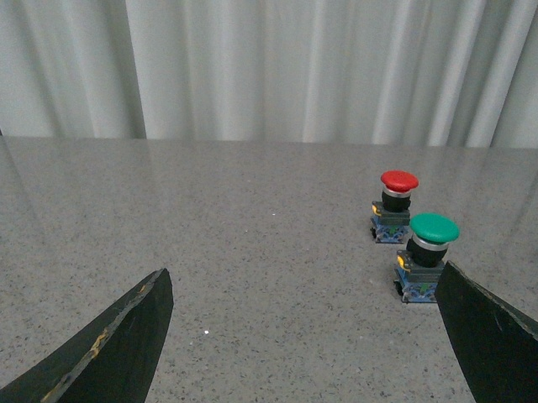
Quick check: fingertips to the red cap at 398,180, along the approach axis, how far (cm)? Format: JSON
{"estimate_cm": 23.6}
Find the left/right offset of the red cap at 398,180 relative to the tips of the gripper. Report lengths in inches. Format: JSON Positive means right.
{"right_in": 4.9}
